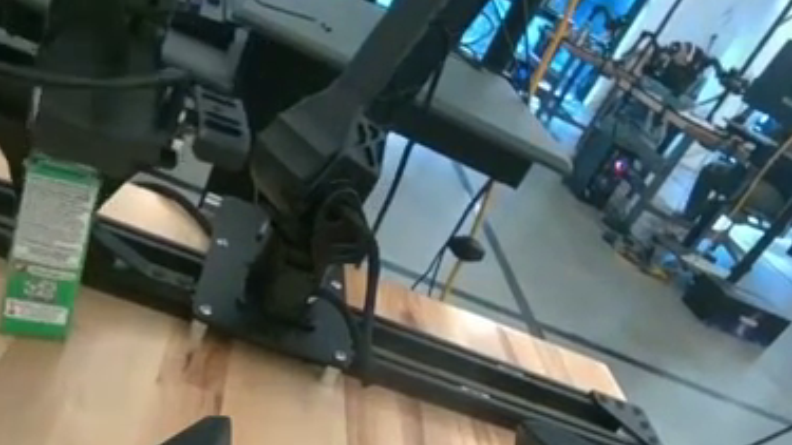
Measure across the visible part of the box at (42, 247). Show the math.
True size ≈ 4.1 cm
Opposite edges: (13, 242), (86, 256)
Apparent size = sqrt((86 - 13)^2 + (256 - 242)^2) = 74 px
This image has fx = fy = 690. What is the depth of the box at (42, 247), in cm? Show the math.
Depth = focal length * true size / apparent size = 690 * 4.1 / 74 = 38.2 cm
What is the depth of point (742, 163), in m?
4.067
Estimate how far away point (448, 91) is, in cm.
90.3
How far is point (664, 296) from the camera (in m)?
4.032
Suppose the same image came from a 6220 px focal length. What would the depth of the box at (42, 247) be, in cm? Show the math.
Depth = focal length * true size / apparent size = 6220 * 4.1 / 74 = 344.6 cm
